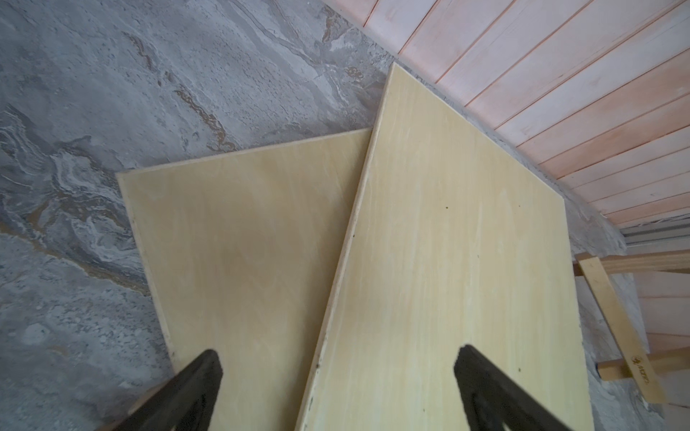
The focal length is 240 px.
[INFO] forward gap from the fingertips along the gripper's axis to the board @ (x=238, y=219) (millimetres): 82
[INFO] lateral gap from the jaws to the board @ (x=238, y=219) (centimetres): left 7
